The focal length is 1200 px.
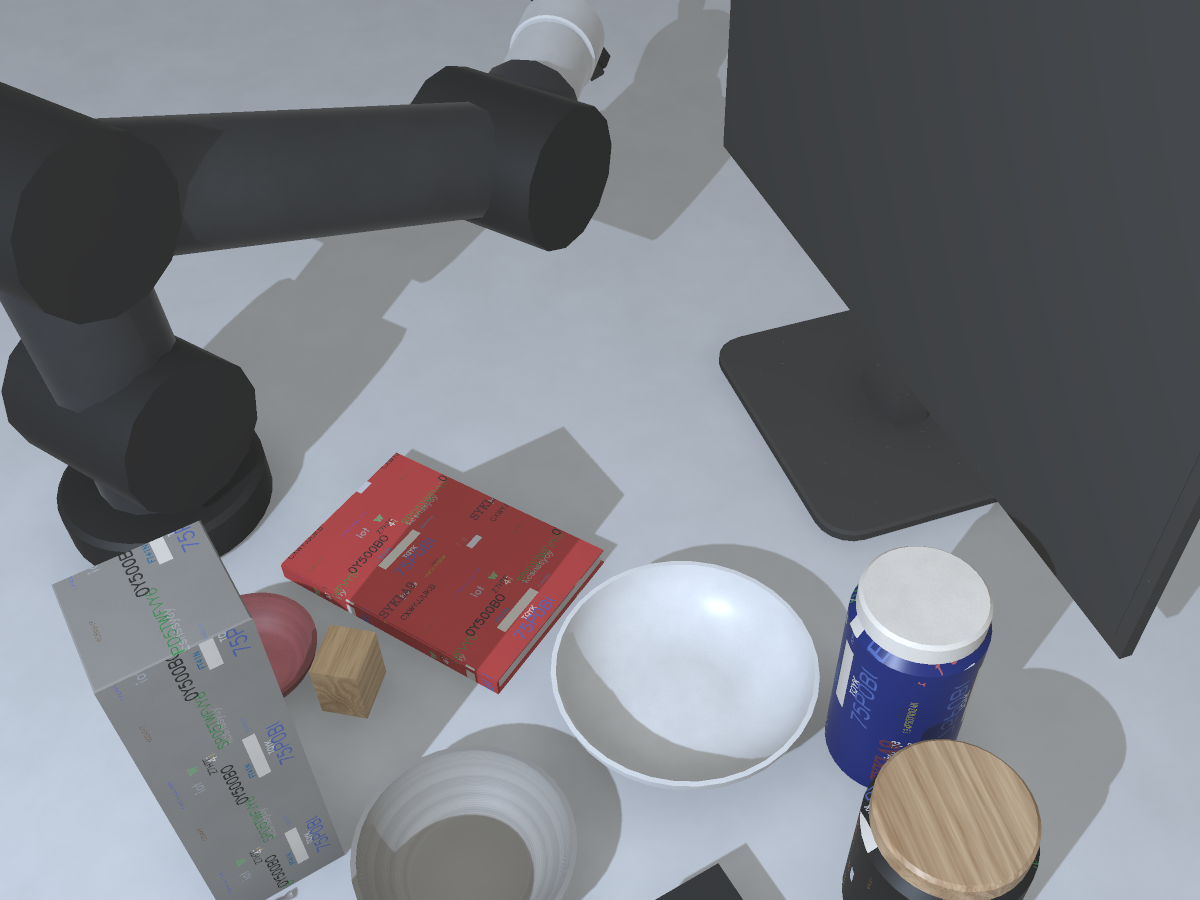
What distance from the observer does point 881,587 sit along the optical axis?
1.998 feet

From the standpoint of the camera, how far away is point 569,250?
1059 mm

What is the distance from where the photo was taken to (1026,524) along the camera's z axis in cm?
71.7

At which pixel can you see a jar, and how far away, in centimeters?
[944,828], 56.0 centimeters

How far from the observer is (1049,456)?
2.214ft

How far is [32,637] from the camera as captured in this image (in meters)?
0.78

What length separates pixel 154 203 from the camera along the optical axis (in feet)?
2.19

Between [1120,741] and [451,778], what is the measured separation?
0.39 m

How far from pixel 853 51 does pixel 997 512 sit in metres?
0.33

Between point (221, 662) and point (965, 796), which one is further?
point (965, 796)

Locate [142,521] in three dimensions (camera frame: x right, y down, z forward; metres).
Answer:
(-0.306, 0.048, 0.800)

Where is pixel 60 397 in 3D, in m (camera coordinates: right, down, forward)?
(-0.331, -0.032, 0.734)

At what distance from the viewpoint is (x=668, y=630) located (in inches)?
29.88

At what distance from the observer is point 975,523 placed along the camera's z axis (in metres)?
0.82

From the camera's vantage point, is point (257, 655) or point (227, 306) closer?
point (257, 655)

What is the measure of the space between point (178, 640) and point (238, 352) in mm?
511

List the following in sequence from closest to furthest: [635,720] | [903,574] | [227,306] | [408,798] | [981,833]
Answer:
[981,833]
[903,574]
[408,798]
[635,720]
[227,306]

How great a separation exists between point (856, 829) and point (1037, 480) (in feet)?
0.77
